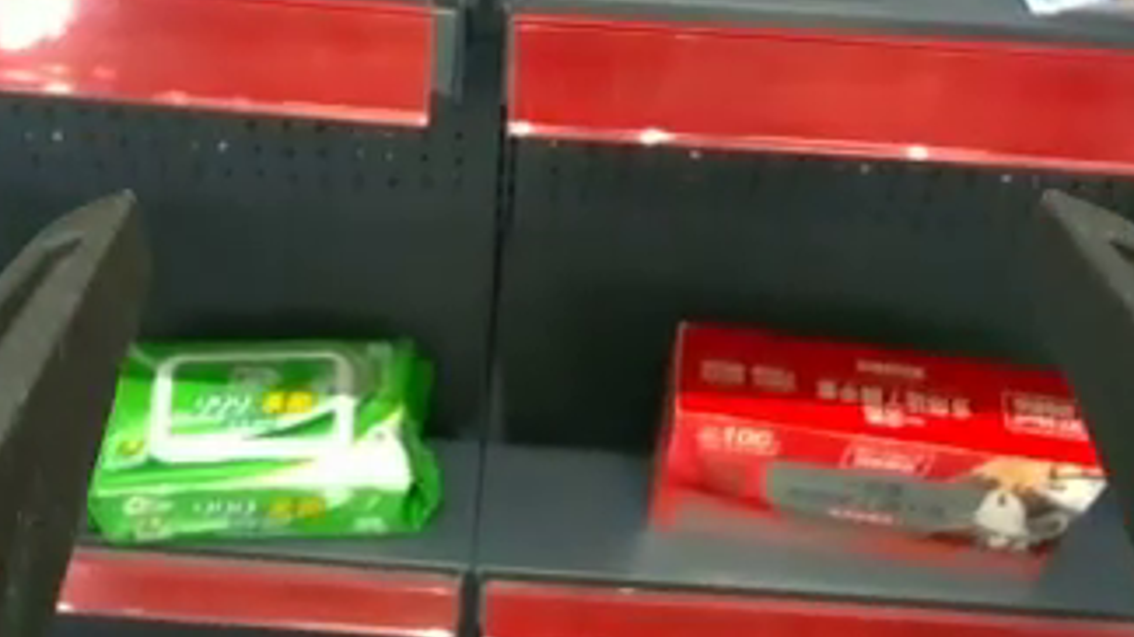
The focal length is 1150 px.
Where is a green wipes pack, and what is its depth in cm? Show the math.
Pixel: (264, 435)
Edge pixels: (261, 345), (265, 534)
Span in the image = sqrt((265 - 261)**2 + (534 - 345)**2) = 189 px
Real span ~ 10.6 cm
Distance from the camera = focal length * real span / span in the image = 1150 * 10.6 / 189 = 64.5 cm
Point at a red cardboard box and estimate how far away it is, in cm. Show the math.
Pixel: (831, 432)
Edge pixels: (877, 524), (891, 353)
Span in the image = sqrt((891 - 877)**2 + (524 - 353)**2) = 172 px
Real span ~ 9.8 cm
Distance from the camera = focal length * real span / span in the image = 1150 * 9.8 / 172 = 65.5 cm
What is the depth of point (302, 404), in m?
0.64
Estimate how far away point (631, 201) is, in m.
0.73
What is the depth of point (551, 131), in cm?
37.4
